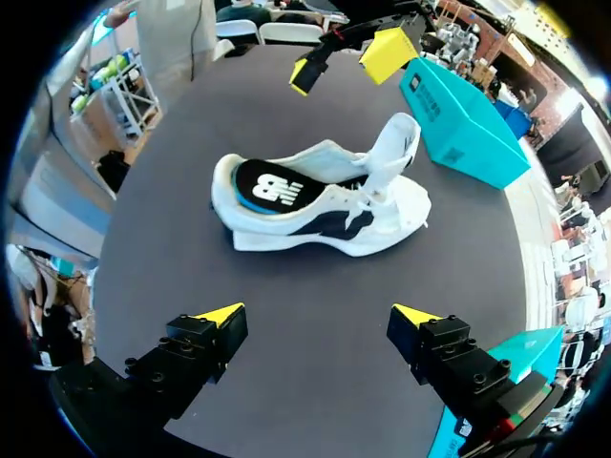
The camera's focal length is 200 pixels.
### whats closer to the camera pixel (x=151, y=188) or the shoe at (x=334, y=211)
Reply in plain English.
In the depth comparison of pixel (x=151, y=188) and the shoe at (x=334, y=211), the closer one is the shoe at (x=334, y=211).

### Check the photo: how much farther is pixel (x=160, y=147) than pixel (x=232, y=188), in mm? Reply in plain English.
The depth gap between pixel (x=232, y=188) and the farther pixel (x=160, y=147) is 121 mm.

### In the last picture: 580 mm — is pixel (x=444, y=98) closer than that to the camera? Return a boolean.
True

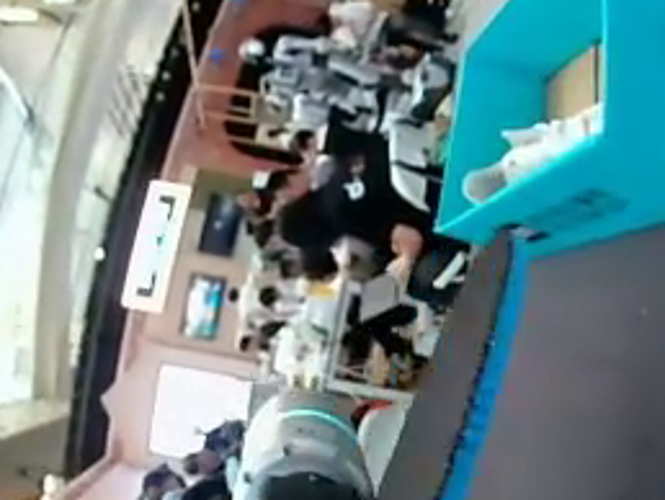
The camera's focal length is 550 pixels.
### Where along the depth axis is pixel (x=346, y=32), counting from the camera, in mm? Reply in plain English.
Measured from the camera, pixel (x=346, y=32) is 4565 mm away.

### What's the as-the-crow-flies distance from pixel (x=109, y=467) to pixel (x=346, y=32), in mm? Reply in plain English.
The distance of pixel (x=109, y=467) from pixel (x=346, y=32) is about 5754 mm.

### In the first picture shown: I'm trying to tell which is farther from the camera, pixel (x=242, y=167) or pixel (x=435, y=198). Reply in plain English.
Between pixel (x=242, y=167) and pixel (x=435, y=198), the more distant from the lens is pixel (x=435, y=198).

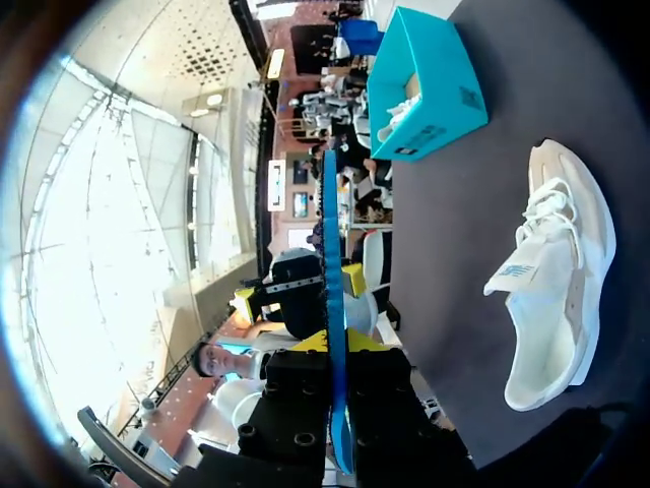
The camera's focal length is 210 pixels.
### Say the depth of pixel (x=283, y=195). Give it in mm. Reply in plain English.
From where the picture was taken, pixel (x=283, y=195) is about 6587 mm away.

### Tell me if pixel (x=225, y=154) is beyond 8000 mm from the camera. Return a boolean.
False

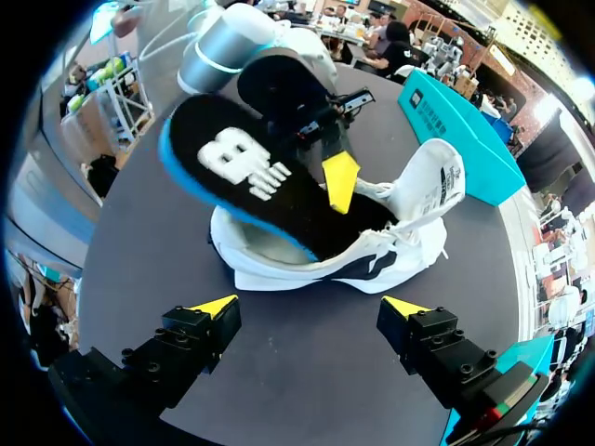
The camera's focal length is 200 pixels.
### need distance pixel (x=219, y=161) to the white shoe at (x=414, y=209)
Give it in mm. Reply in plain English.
The distance from pixel (x=219, y=161) to the white shoe at (x=414, y=209) is 158 mm.

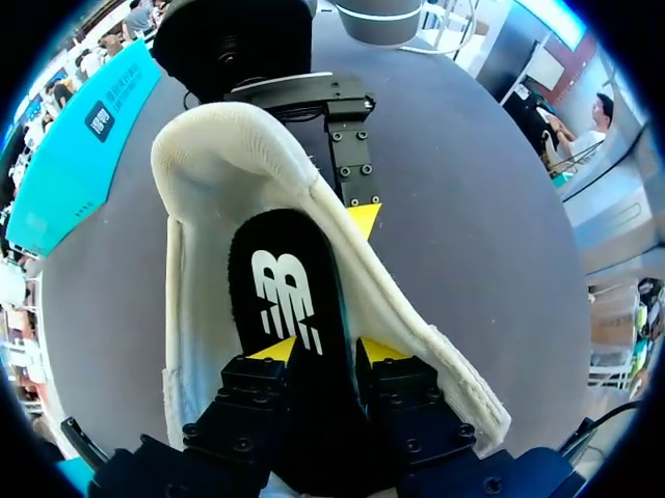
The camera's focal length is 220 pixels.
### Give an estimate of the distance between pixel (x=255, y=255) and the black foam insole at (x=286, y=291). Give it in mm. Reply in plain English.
Pixel (x=255, y=255) and the black foam insole at (x=286, y=291) are 25 mm apart.

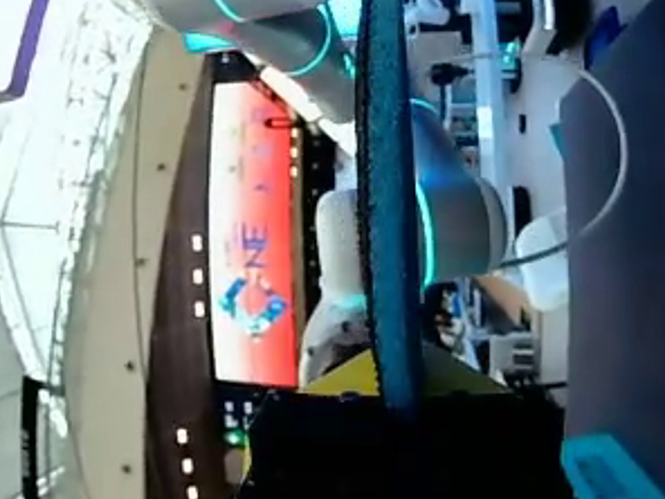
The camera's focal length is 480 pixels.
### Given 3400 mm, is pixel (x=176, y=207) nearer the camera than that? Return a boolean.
False

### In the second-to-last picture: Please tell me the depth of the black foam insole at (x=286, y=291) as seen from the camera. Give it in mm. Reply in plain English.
The black foam insole at (x=286, y=291) lies at roughly 110 mm from the camera.

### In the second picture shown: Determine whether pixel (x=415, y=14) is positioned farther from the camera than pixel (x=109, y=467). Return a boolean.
False

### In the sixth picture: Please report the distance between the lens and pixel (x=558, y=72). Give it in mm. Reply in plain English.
Measured from the camera, pixel (x=558, y=72) is 2924 mm away.

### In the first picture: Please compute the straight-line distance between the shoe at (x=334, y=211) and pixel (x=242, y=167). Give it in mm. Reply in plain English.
Measured in 3D, the distance from the shoe at (x=334, y=211) to pixel (x=242, y=167) is 99 mm.

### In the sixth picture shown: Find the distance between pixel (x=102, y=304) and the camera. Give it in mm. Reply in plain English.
The range from the camera to pixel (x=102, y=304) is 5392 mm.

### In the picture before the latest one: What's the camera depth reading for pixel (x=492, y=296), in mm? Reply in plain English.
Measured from the camera, pixel (x=492, y=296) is 152 mm away.

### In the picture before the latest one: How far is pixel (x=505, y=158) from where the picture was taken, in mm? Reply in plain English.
The camera sees pixel (x=505, y=158) at a depth of 200 mm.

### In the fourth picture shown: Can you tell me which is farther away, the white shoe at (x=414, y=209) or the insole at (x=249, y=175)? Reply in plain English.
Measured from the camera, the farther of the white shoe at (x=414, y=209) and the insole at (x=249, y=175) is the white shoe.

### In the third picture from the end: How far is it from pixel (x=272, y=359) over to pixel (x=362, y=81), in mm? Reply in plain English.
The distance of pixel (x=272, y=359) from pixel (x=362, y=81) is about 769 mm.

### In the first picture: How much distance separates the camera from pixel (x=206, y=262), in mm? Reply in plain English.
The image puts pixel (x=206, y=262) at a depth of 240 mm.

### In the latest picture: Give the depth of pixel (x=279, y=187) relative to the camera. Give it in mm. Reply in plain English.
The distance from the camera to pixel (x=279, y=187) comes out to 6596 mm.

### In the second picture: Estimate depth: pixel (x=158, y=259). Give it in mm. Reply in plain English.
Pixel (x=158, y=259) is at a depth of 6815 mm.

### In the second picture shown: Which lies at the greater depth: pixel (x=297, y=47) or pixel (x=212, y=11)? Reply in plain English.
Checking pixel (x=297, y=47) against pixel (x=212, y=11), the farther from the camera turns out to be pixel (x=212, y=11).

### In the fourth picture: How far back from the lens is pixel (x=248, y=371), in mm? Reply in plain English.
Pixel (x=248, y=371) lies at roughly 167 mm from the camera.

